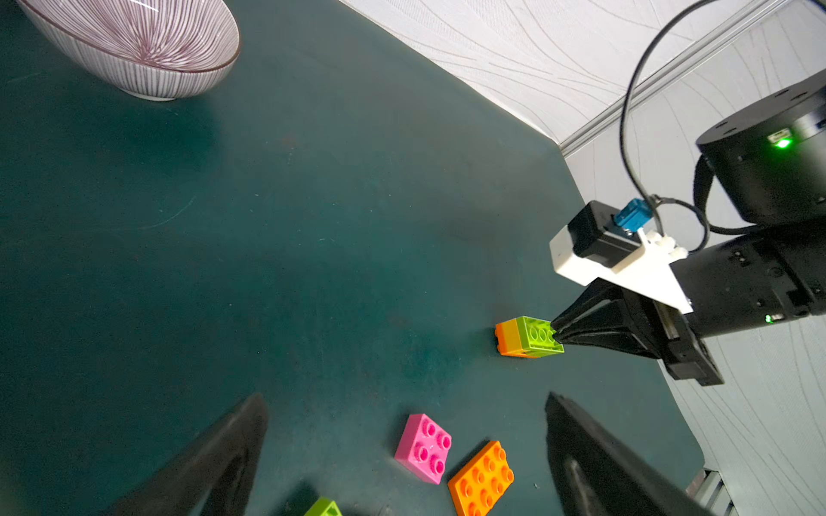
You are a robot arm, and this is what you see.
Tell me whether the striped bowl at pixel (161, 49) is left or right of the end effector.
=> Left, as far as I can tell.
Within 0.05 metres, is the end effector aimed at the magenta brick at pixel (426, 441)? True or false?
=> False.
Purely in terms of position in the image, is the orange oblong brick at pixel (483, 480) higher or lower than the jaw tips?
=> In the image, the orange oblong brick at pixel (483, 480) appears lower than the jaw tips.
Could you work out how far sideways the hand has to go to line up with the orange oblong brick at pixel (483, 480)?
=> Close to 0.060 metres right.
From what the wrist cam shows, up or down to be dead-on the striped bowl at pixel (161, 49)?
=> Looks like up.
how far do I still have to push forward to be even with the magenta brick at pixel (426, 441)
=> Around 0.067 metres forward.
